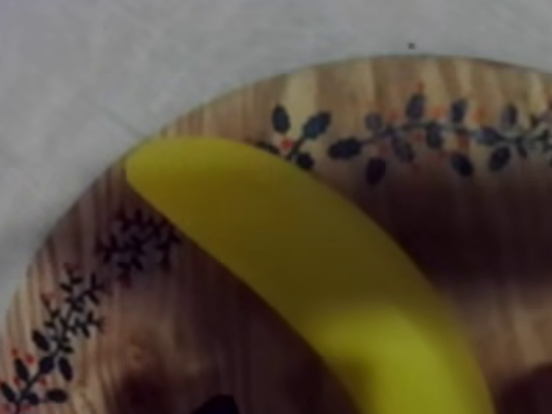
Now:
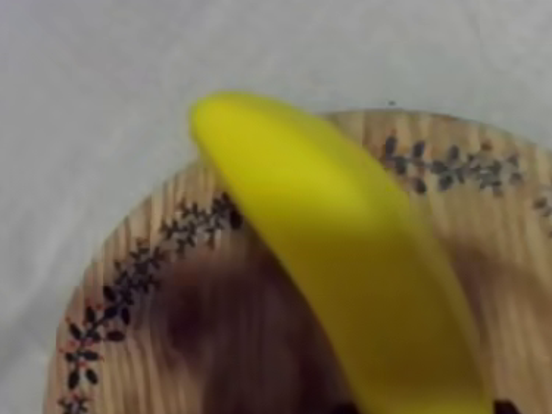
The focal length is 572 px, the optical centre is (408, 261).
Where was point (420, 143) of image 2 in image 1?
[460, 102]
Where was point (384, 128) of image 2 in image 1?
[406, 82]
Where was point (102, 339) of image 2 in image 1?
[41, 401]
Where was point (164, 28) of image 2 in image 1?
out of view
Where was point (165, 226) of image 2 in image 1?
[101, 244]
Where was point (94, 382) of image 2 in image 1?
out of view
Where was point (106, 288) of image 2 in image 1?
[35, 333]
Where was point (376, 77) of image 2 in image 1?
[386, 12]
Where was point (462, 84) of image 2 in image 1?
[509, 18]
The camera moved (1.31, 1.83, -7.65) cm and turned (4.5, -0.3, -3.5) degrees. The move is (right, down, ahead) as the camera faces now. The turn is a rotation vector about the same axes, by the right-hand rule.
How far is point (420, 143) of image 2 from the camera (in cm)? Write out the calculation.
Match in image 1: (460, 102)
Lens distortion: small
Corrected for the turn = (460, 102) rotated by (-4.5, 0.3, 3.5) degrees = (470, 153)
Disparity in x = 470 - 420 = 50 px
Pixels from centre = 470 - 408 = 62 px
Depth = (focal length * move right - pixels from centre * move ahead) / disparity = (572 * 1.31 - 62 * (-7.65)) / 50 = (749.32 - (-474.3)) / 50 = 1223.62 / 50 = 24.5 cm
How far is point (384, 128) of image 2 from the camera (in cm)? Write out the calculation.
Match in image 1: (406, 82)
Lens distortion: too large to triangulate
Estimated depth ~ 23.7 cm
